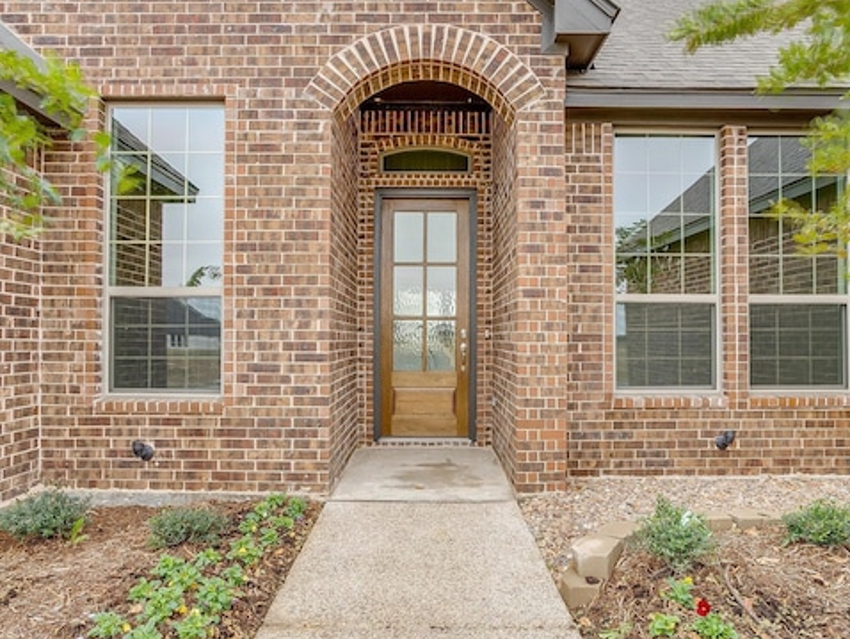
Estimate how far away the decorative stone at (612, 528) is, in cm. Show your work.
Endpoints: (595, 529), (634, 532)
True size ≈ 21.4 cm
Apparent size = √((634 - 595)² + (532 - 529)²) = 39 px
Focal length ≈ 540 px
Distance from the camera = focal length · true size / apparent size = 540 · 21.4 / 39 = 296.3 cm
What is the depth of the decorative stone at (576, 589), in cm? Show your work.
Endpoints: (558, 578), (596, 597)
True size ≈ 20.7 cm
Apparent size = √((596 - 558)² + (597 - 578)²) = 42 px
Distance from the camera = focal length · true size / apparent size = 540 · 20.7 / 42 = 266.1 cm
